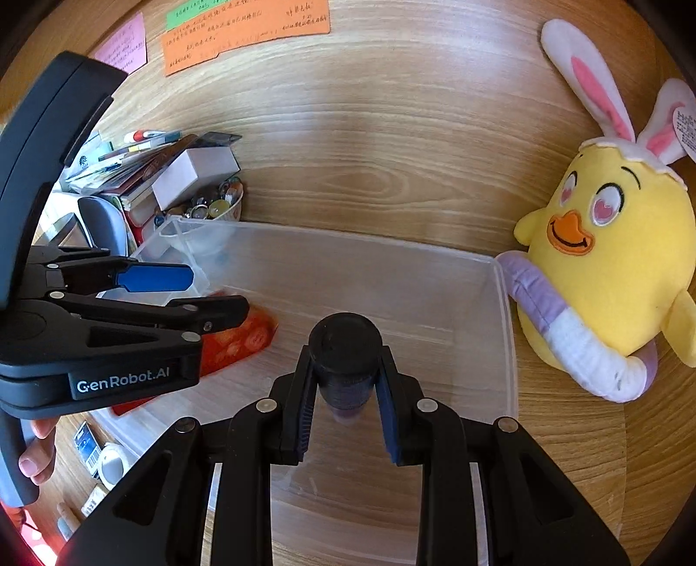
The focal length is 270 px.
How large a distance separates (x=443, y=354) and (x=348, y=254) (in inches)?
4.03

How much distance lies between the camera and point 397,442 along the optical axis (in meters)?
0.064

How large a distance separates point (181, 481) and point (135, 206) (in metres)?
0.293

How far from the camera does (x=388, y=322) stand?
0.675 ft

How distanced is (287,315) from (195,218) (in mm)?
137

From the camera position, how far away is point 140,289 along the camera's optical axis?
5.27 inches

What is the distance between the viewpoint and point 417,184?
0.239m

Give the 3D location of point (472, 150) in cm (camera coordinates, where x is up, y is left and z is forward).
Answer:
(12.4, -11.6, 19.6)

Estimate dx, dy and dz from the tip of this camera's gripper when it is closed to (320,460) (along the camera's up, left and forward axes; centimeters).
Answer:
(-6.8, 1.5, 1.0)

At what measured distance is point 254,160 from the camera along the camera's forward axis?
0.263m

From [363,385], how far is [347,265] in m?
0.099

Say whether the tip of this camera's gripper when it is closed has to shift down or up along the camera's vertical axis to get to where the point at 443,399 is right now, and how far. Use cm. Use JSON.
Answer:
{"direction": "down", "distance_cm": 3.8}

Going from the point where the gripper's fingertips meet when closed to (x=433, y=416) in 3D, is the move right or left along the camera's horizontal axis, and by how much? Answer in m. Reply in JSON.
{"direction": "right", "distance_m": 0.025}

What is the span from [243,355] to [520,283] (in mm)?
190

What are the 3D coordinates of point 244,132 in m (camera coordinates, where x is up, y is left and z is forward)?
(0.169, 0.107, 0.241)

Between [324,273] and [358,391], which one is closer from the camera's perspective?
[358,391]

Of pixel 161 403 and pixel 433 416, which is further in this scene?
pixel 161 403

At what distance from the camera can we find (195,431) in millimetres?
61

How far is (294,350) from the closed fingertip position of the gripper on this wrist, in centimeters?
7.5

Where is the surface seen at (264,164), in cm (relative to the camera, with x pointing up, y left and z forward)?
(13.7, 8.6, 26.4)

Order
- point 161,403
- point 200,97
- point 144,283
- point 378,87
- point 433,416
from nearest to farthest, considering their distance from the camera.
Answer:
point 433,416 < point 144,283 < point 161,403 < point 378,87 < point 200,97

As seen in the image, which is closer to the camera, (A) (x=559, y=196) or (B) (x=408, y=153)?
(A) (x=559, y=196)

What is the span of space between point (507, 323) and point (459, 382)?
2.70 inches

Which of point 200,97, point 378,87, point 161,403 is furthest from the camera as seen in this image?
point 200,97

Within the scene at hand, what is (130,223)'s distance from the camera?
0.746ft

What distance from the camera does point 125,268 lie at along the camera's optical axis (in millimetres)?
121

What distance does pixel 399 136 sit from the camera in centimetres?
20.9
